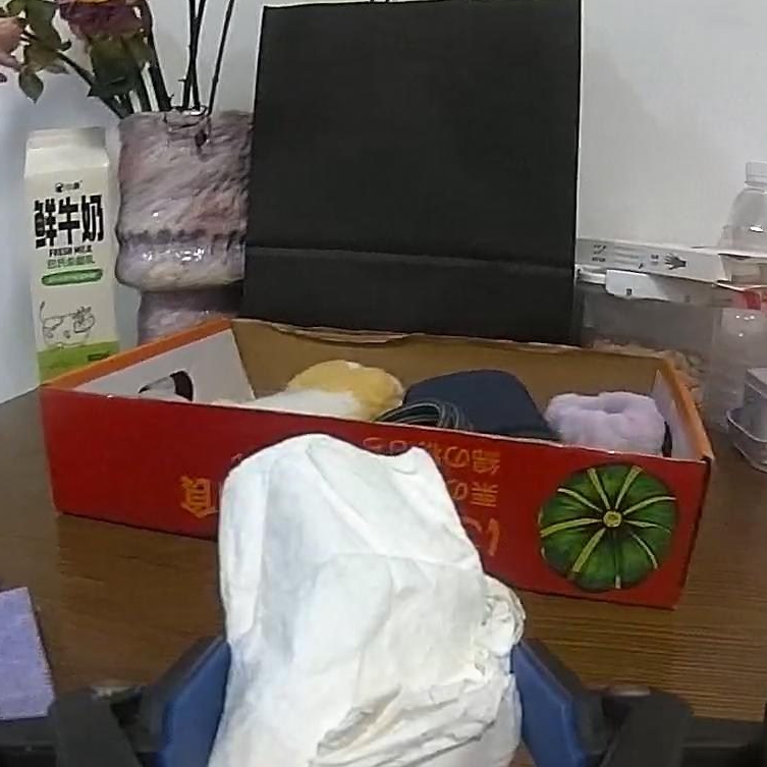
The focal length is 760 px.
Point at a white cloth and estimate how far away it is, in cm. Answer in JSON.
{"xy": [372, 717], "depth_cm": 12.1}
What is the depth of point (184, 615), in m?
0.31
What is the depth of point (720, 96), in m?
0.53
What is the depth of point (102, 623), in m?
0.30
